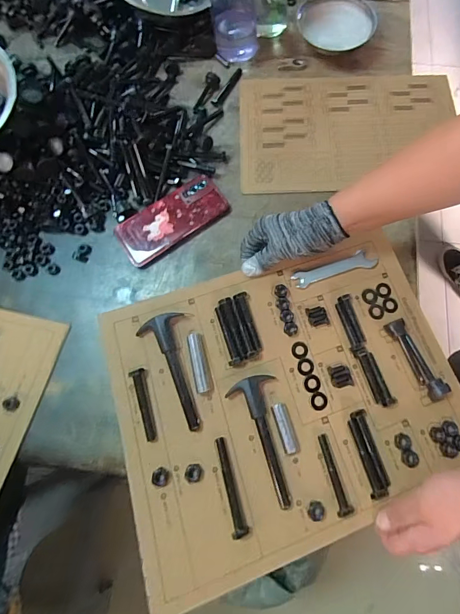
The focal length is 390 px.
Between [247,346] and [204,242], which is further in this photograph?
[204,242]

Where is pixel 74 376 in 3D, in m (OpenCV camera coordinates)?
(-0.206, 0.083, 0.604)

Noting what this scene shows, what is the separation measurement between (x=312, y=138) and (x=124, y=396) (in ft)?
1.553

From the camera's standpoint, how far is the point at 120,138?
0.602 m

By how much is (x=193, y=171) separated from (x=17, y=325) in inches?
13.32

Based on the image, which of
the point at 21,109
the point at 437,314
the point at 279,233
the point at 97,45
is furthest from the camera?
the point at 437,314

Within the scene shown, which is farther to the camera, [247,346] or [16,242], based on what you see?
[16,242]

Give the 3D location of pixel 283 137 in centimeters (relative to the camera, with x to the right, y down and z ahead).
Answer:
(9.2, -29.2, 61.0)

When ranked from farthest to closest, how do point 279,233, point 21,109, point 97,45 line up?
point 97,45 → point 21,109 → point 279,233

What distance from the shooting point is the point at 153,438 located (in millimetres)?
486

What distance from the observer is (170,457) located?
0.483 m

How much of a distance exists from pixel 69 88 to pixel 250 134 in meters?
0.298

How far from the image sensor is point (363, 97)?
0.607m

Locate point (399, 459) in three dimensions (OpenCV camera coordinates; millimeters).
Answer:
(194, 164, 452)

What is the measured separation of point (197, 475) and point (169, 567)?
81 mm

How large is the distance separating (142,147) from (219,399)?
399 millimetres

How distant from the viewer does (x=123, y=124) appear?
60.0 cm

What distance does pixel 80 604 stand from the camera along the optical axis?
1.233 metres

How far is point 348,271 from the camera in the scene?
500 mm

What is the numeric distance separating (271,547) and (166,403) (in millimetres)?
183

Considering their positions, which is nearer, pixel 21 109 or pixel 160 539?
pixel 160 539

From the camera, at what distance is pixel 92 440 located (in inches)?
22.85

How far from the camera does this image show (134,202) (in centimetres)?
62.6
